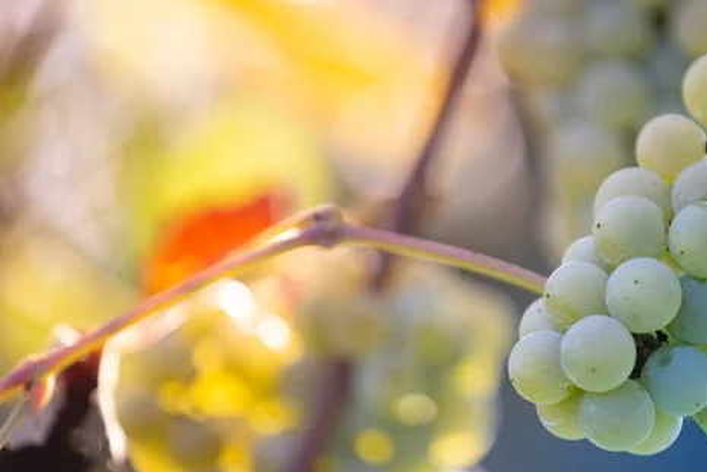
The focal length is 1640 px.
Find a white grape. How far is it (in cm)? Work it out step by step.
Position in the image: (636, 188)
Edge pixels: (599, 186), (671, 192)
Size in the image = sqrt((671 - 599)**2 + (192 - 186)**2) = 72 px
Actual size ~ 1.4 cm
Distance = focal length * actual size / size in the image = 1640 * 1.4 / 72 = 31.9 cm
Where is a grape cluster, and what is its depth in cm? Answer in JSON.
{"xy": [666, 283], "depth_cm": 30.5}
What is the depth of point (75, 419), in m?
0.414
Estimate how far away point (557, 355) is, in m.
0.310
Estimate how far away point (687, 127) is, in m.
0.336
